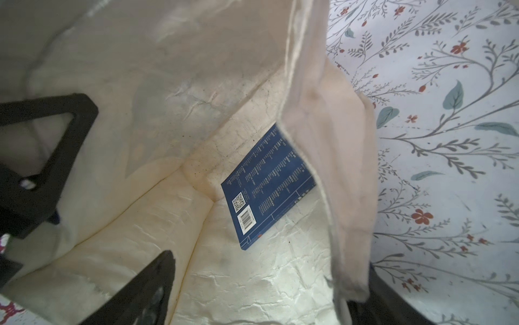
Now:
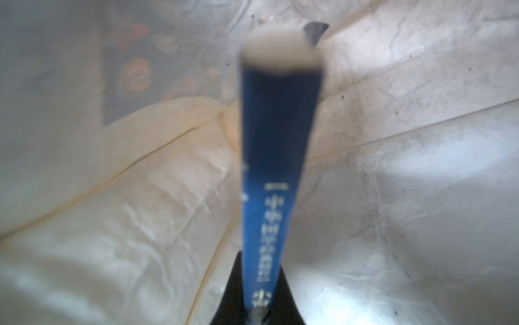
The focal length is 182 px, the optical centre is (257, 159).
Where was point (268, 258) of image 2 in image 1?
moved
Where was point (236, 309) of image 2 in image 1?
on the gripper
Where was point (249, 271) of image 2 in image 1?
moved
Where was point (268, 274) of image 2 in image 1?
moved
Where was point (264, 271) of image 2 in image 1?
moved
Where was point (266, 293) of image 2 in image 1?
moved
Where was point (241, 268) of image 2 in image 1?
on the gripper
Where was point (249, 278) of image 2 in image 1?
moved
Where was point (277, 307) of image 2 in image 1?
on the gripper
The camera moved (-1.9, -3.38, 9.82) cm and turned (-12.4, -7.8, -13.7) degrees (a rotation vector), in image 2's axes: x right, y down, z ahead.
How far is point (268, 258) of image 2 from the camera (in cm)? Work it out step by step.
Same point in image 1: it moved, so can't triangulate
Depth ≈ 5.8 cm
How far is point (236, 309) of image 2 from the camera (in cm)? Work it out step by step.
Same point in image 1: it moves with the camera, so can't triangulate
Depth ≈ 6.2 cm
